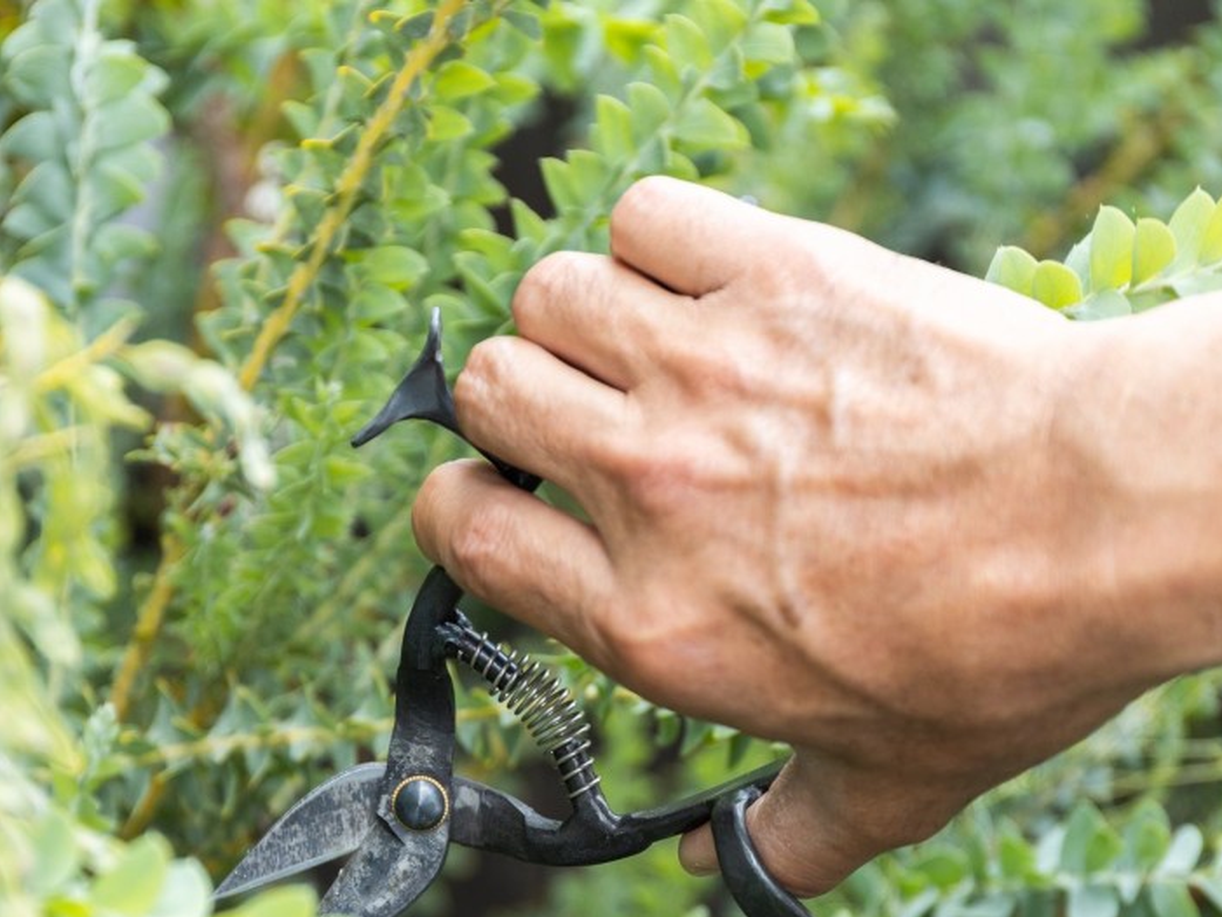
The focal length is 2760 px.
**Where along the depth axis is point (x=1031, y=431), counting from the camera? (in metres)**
About 0.469 m

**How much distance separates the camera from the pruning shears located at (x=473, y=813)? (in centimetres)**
About 53.3 cm

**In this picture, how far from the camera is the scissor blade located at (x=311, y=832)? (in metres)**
About 0.521 m

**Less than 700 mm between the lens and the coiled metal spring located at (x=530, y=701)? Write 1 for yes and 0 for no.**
1

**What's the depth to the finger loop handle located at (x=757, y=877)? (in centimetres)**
About 52.3 cm

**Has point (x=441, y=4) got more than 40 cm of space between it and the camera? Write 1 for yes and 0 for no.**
1

